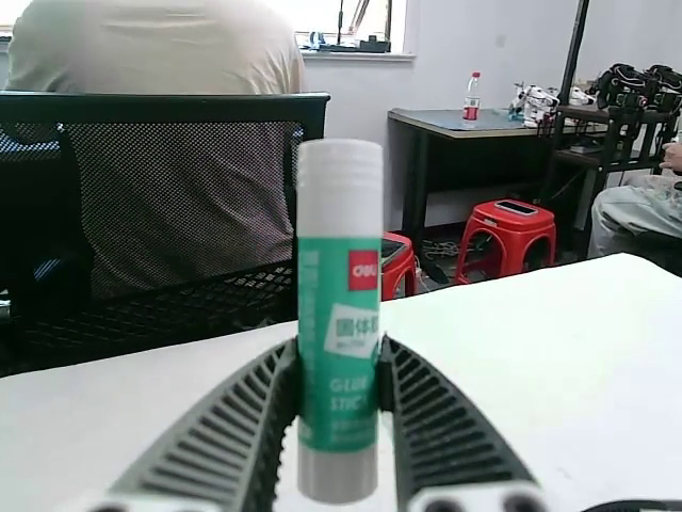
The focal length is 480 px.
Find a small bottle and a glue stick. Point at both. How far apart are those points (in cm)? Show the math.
Small bottle: pixel (472, 104), depth ≈ 204.9 cm
Glue stick: pixel (339, 218), depth ≈ 11.8 cm
Offset across the image ≈ 85.4 cm
Depth offset = 204.9 − 11.8 = 193.1 cm
Distance = √(offset across the image² + depth offset²) = √(85.4² + 193.1²) = 211.1 cm
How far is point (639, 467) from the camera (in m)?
0.378
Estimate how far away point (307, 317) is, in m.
0.122
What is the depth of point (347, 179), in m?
0.119
